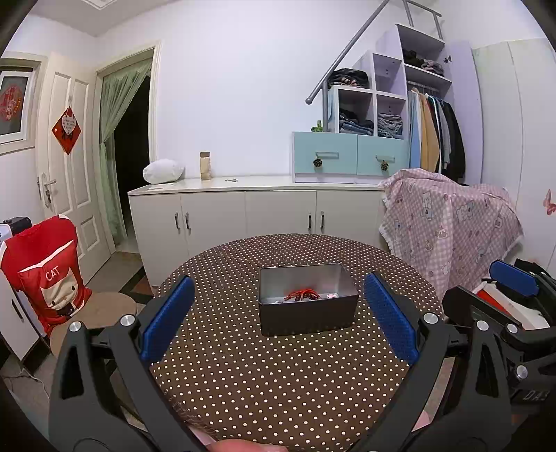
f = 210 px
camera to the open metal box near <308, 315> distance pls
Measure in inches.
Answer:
Approximately 10.6 in
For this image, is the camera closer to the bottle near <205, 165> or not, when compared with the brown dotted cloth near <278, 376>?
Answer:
No
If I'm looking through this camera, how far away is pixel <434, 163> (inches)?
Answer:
Approximately 40.9 in
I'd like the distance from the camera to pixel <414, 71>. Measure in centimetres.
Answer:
Approximately 99.8 cm
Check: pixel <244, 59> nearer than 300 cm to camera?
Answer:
Yes
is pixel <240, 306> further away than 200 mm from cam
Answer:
Yes
